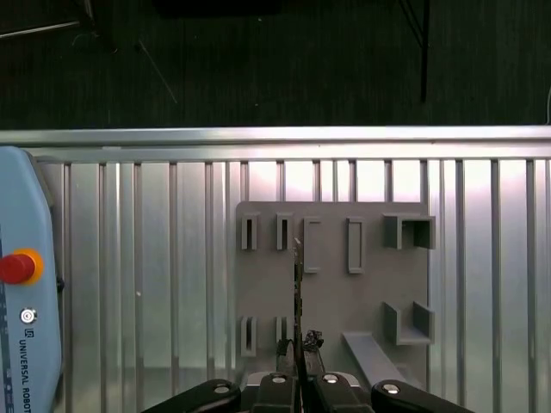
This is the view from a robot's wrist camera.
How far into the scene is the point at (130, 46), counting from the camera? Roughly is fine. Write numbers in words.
one hundred eighteen centimetres

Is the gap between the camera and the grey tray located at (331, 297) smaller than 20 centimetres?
no

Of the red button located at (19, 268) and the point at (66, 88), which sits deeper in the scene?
the point at (66, 88)

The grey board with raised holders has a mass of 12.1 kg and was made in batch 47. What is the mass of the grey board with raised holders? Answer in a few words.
12.1 kg

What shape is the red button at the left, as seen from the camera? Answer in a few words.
Round

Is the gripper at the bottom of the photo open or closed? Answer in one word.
Closed

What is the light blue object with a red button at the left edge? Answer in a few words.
A robot teach pendant

